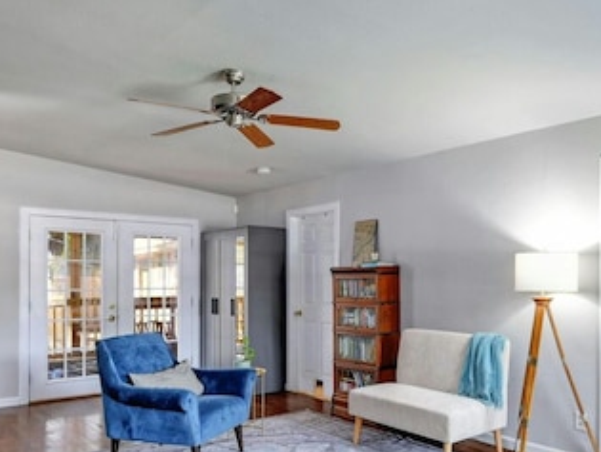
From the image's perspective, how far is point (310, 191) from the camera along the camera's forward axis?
6.39 meters

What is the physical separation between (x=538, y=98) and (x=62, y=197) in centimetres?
510

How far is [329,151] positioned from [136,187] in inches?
112

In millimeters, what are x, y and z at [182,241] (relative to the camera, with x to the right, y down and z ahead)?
(-1442, 227, 7254)

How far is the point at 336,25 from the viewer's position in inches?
111

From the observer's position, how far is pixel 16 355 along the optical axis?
6.09 m

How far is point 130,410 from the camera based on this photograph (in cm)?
383

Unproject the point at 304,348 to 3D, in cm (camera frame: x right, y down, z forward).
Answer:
(6, 142, 636)

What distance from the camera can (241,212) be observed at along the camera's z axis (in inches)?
303

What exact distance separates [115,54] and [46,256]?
3.62m

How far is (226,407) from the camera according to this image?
3.89 metres

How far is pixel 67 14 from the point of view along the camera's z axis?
299 cm

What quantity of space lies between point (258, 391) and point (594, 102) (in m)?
4.49

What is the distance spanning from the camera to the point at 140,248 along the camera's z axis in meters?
6.94

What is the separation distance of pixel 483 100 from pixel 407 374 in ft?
7.21

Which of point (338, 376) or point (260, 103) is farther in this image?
point (338, 376)

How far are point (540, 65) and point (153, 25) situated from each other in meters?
2.02

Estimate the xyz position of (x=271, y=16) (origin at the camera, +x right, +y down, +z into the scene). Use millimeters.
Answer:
(-115, -970, 2785)

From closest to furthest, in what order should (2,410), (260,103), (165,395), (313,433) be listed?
(260,103) < (165,395) < (313,433) < (2,410)

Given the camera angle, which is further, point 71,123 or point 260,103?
point 71,123

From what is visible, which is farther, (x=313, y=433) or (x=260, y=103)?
(x=313, y=433)

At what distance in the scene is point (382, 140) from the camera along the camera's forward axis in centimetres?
467

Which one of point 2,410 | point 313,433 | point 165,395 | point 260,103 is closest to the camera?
point 260,103
